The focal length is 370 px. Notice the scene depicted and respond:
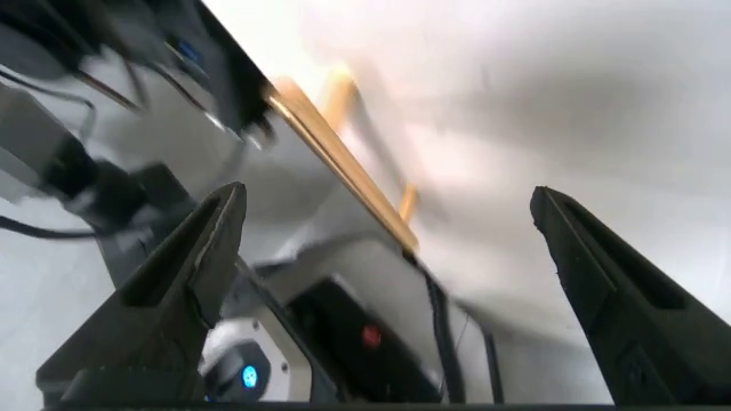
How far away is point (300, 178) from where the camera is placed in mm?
906

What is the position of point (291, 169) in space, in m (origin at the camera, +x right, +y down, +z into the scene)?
(-0.169, -0.083, 0.873)

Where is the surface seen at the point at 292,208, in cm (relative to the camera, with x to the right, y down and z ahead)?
(-18.0, 0.8, 94.8)

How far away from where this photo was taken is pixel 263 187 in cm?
85.1

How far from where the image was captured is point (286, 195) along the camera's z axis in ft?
2.972

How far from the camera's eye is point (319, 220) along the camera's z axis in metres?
0.994

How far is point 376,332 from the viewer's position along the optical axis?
589 mm

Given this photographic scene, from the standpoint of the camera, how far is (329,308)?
0.613 m

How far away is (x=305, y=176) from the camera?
911mm

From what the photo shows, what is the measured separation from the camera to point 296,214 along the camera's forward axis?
96.4 centimetres

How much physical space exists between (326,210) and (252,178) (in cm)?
23.6

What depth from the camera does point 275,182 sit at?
2.837ft

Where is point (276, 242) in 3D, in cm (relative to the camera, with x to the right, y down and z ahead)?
(-23.0, 9.9, 98.4)
